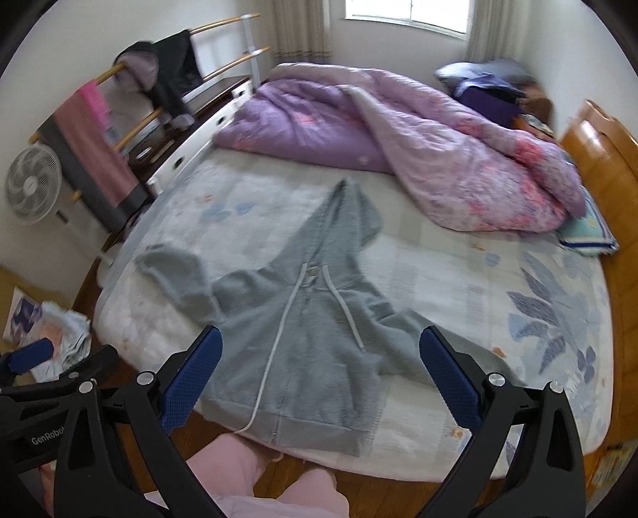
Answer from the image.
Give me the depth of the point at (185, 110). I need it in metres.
1.314 m

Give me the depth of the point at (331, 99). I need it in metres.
0.930 m

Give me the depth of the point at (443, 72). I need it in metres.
1.645 m

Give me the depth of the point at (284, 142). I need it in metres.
0.866 m

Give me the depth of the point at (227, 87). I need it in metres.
1.777 m

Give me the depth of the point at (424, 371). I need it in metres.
0.482 m

